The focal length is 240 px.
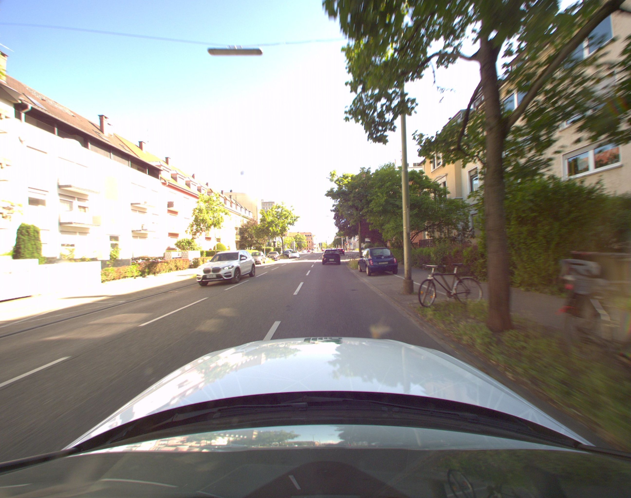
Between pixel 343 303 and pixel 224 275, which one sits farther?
pixel 224 275

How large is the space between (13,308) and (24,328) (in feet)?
12.2

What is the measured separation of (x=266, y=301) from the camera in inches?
272

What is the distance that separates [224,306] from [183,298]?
2.75 meters

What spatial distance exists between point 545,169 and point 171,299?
1017cm

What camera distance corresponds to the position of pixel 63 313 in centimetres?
688

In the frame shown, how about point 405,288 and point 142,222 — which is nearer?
point 405,288

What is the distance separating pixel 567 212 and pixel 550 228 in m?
1.01

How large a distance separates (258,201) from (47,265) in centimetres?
6798

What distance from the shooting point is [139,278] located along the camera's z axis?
598 inches

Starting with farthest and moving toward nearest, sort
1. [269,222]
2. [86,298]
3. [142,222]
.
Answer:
[269,222]
[142,222]
[86,298]

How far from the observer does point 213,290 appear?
378 inches

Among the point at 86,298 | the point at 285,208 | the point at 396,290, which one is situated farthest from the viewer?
the point at 285,208

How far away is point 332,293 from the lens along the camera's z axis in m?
8.14

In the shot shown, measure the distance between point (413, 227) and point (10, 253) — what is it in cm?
2445

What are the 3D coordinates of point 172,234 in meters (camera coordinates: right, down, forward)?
(-19.25, -1.68, 30.77)

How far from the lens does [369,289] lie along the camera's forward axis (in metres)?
8.79

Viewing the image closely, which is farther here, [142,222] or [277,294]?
[142,222]

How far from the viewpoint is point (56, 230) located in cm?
1739

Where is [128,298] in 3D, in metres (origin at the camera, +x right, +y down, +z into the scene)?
(-7.31, 1.91, 9.01)

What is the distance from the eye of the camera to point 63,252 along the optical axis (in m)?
17.6

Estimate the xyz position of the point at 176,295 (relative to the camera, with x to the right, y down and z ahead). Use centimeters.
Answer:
(-551, 181, 907)

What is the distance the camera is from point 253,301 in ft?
22.7
